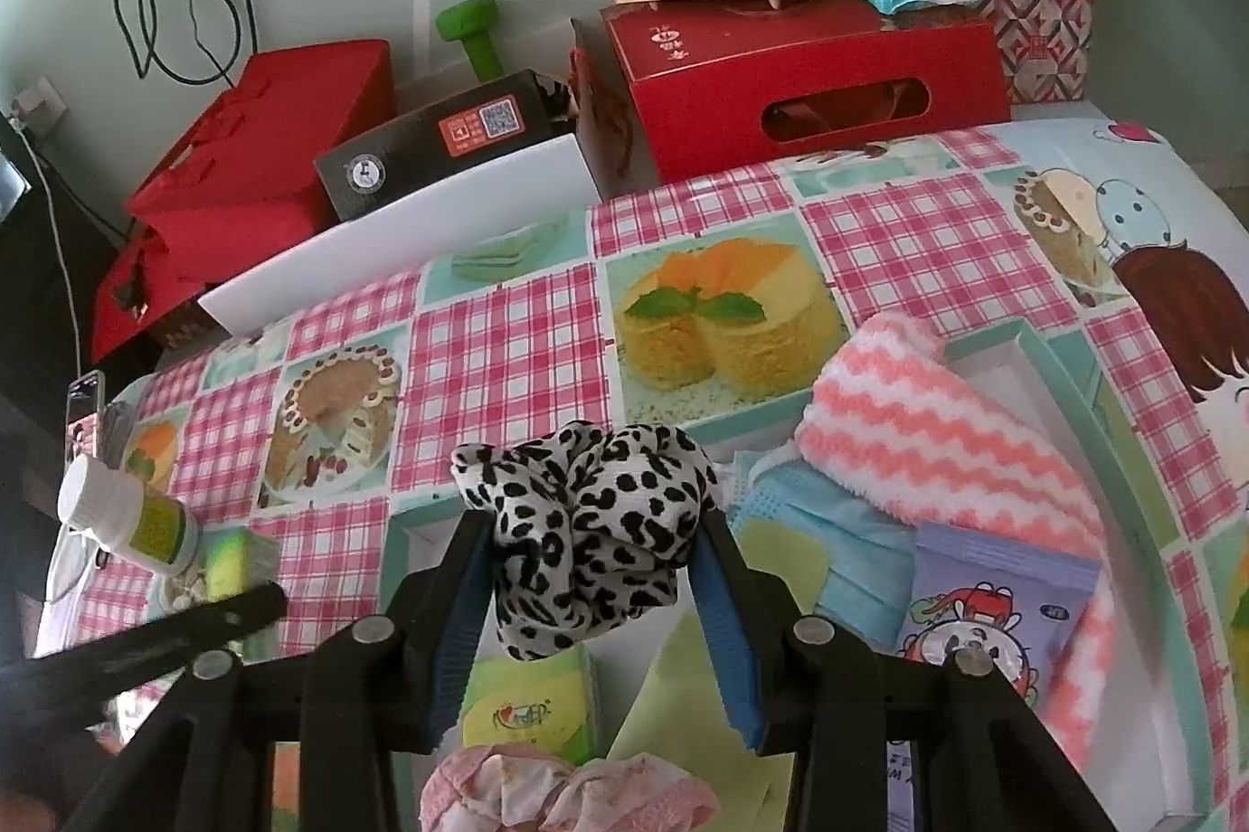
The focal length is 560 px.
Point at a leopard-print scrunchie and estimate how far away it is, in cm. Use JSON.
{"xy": [599, 514], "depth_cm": 11.1}
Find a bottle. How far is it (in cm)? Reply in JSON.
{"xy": [136, 522], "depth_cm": 26.6}
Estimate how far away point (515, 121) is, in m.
0.38
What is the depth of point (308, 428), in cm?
33.9
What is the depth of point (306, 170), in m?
0.40
